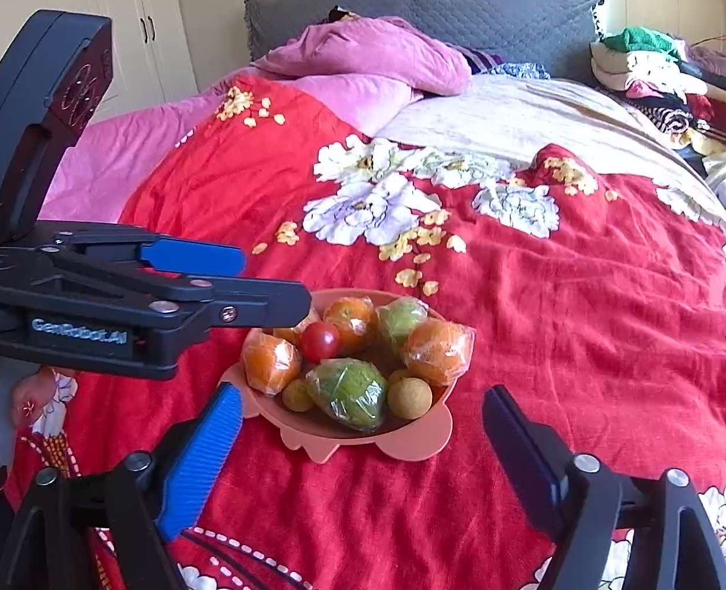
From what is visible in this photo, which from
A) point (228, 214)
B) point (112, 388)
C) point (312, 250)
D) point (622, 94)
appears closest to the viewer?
point (112, 388)

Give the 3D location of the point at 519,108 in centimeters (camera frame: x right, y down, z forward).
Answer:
(43.6, -51.8, 82.7)

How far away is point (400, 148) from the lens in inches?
21.58

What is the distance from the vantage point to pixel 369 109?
65.2cm

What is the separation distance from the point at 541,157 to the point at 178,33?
2.89 metres

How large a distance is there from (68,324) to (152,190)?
0.40 metres

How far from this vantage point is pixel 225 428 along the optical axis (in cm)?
9.6

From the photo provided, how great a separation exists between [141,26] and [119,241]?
281.0cm

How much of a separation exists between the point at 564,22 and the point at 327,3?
1311 millimetres

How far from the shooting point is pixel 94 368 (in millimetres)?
71

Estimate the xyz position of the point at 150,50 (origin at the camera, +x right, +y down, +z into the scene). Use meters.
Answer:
(-1.543, -1.782, 1.795)

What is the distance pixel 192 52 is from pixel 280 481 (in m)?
3.06

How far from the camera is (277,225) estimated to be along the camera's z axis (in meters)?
0.40

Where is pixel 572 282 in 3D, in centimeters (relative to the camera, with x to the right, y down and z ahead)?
(17.9, -1.1, 26.8)

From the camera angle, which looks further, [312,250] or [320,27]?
[320,27]

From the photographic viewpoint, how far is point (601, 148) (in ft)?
1.91

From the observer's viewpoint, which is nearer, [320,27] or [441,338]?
[441,338]

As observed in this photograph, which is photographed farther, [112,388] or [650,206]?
[650,206]

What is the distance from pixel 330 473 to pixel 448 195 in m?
0.34

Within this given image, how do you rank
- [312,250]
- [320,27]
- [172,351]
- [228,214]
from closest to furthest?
[172,351]
[312,250]
[228,214]
[320,27]

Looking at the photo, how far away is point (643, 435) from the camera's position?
0.16 metres

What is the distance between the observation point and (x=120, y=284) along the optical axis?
0.277 feet

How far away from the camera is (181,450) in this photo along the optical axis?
0.07 metres
